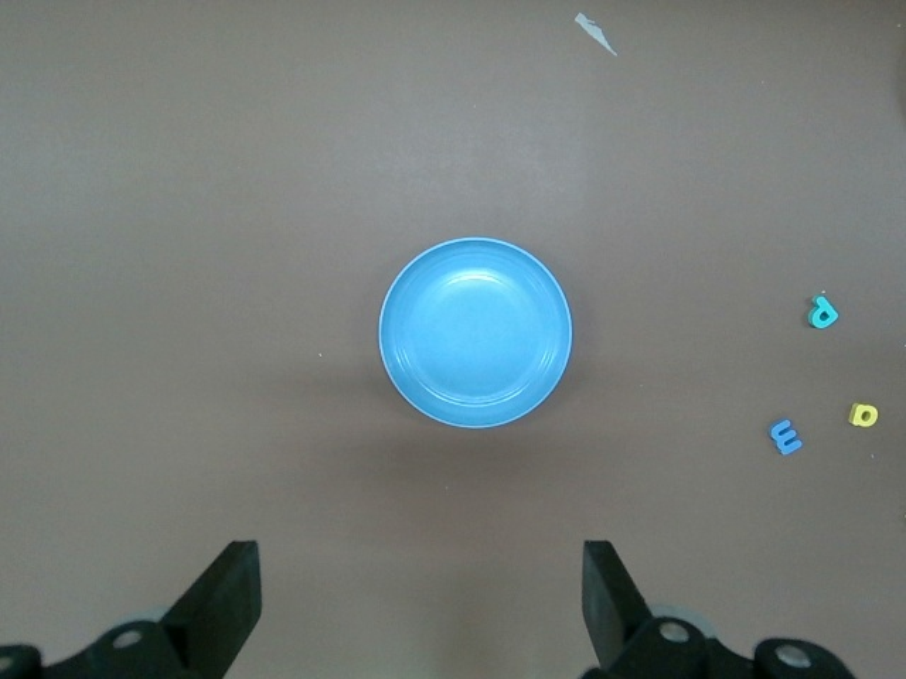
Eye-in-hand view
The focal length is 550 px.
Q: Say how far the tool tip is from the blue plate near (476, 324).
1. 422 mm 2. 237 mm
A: 1.
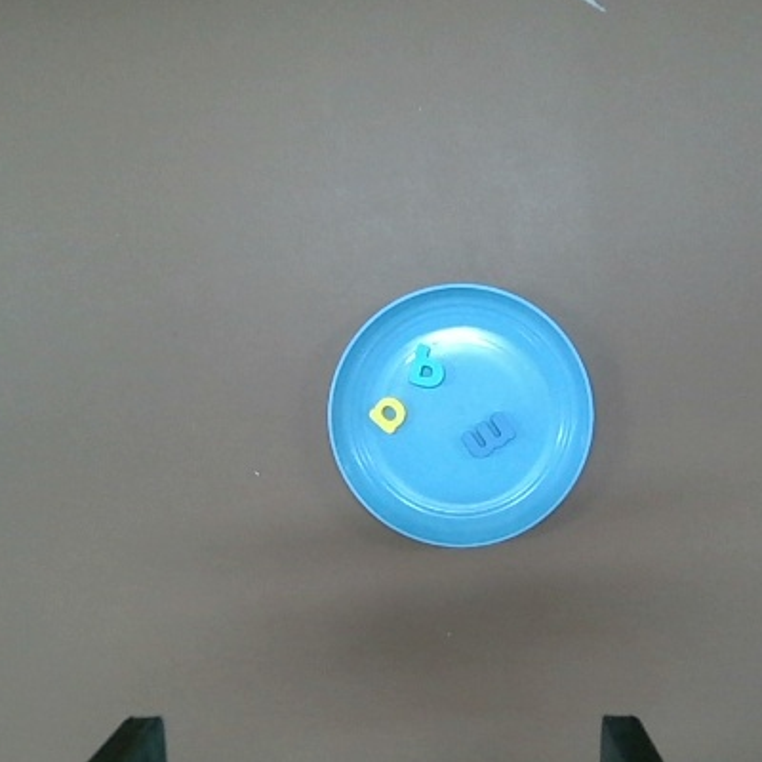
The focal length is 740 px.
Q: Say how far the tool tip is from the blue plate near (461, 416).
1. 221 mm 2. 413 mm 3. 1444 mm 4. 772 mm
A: 2.
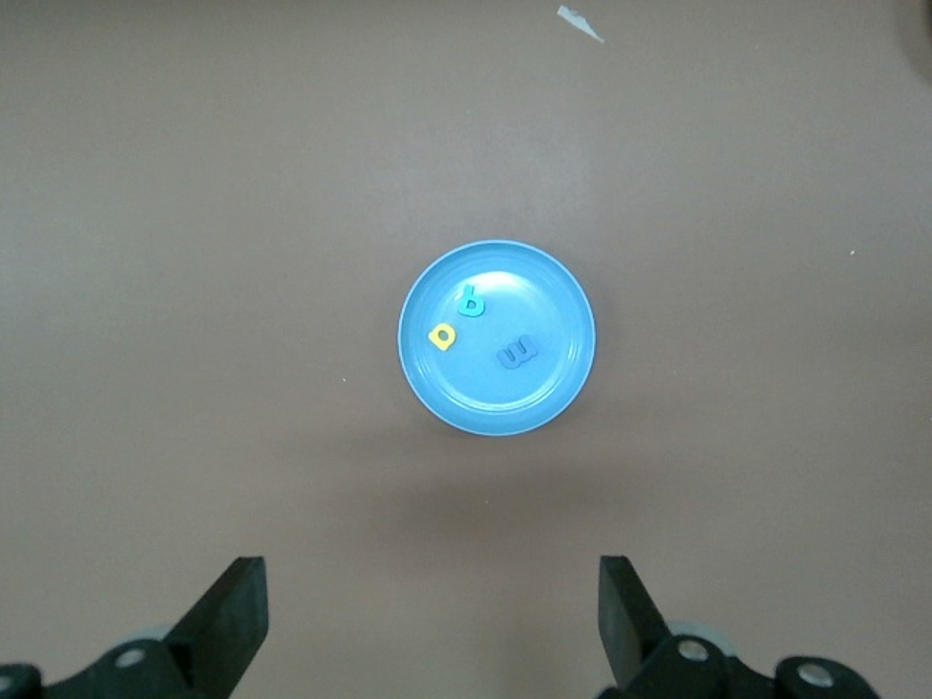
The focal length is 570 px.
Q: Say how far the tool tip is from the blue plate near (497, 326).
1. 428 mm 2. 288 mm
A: 1.
